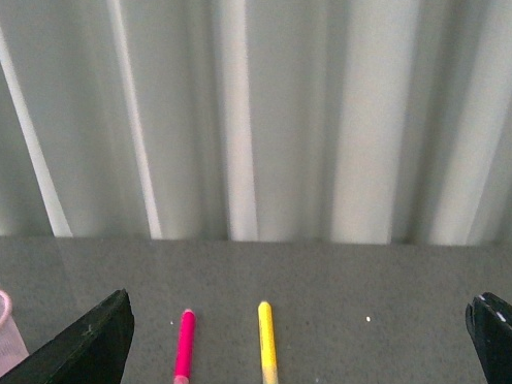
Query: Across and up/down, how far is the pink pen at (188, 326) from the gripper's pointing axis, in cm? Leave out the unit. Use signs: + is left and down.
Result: (9.3, 28.4)
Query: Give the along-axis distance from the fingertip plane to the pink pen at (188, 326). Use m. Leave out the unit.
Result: 0.270
